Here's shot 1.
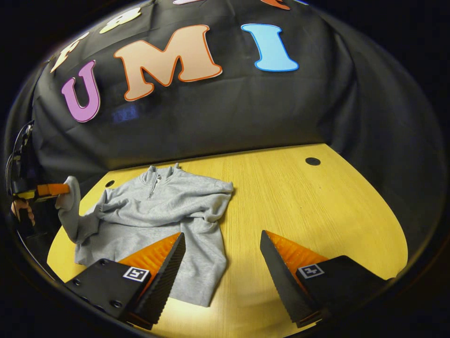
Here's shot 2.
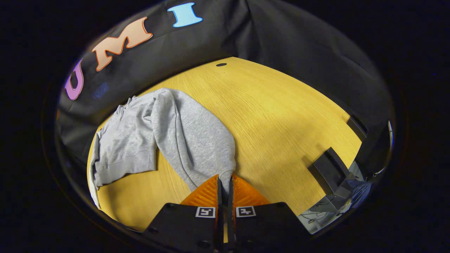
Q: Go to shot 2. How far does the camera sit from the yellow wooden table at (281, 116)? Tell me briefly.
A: Approximately 21.1 cm.
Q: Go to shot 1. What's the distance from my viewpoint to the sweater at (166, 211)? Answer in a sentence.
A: That's 31.9 cm.
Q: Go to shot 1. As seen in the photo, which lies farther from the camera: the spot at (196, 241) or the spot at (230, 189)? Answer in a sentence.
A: The spot at (230, 189) lies farther out.
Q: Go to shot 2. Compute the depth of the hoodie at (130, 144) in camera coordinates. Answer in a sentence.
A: Its depth is about 23.1 cm.
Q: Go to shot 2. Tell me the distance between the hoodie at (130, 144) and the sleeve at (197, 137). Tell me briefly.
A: ~21.8 cm
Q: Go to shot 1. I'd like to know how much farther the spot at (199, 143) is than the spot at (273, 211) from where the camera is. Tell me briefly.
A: Close to 25.4 cm.
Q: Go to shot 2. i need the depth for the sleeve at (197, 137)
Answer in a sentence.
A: I'd say 20.9 cm.
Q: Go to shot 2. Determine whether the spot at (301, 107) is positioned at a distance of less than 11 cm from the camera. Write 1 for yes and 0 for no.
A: 0
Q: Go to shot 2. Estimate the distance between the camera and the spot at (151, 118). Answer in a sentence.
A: The camera is 22.9 cm from the spot at (151, 118).
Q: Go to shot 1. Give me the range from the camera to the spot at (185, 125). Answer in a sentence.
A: The spot at (185, 125) sits about 53.3 cm away.
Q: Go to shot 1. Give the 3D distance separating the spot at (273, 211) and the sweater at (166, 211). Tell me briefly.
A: About 24.9 cm.
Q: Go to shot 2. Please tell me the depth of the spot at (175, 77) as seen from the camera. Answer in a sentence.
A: That's 51.4 cm.
